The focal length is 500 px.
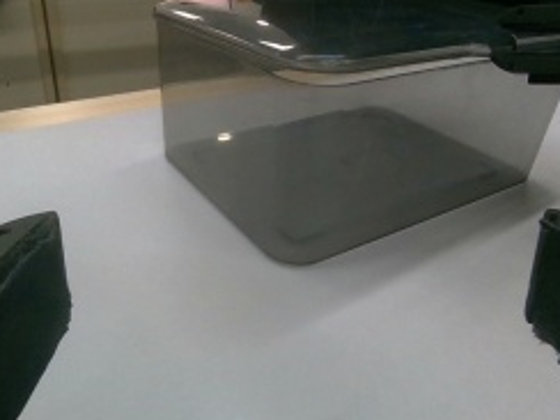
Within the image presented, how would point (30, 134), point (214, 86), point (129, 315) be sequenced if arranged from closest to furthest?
1. point (129, 315)
2. point (214, 86)
3. point (30, 134)

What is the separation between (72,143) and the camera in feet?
1.18

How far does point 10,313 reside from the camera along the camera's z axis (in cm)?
7.0

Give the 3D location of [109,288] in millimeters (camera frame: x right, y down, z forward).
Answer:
(-83, 38, 238)

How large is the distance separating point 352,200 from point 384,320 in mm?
61

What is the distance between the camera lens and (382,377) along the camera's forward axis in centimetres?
21.0

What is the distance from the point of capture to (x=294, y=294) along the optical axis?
0.25 m

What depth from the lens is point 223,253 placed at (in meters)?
0.27

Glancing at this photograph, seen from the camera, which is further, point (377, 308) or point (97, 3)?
point (97, 3)

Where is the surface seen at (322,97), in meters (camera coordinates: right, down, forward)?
(0.018, -0.048, 0.213)

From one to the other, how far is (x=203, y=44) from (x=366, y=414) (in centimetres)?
19.3

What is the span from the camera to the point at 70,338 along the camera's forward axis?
21.0 cm

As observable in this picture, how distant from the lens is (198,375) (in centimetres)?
20.1

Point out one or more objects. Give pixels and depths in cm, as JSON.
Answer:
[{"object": "box", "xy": [356, 154], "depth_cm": 24.2}]

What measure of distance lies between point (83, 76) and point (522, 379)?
1517mm

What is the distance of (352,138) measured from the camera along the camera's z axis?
0.766ft

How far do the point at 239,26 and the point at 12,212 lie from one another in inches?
6.68

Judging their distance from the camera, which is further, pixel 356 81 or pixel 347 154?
pixel 347 154
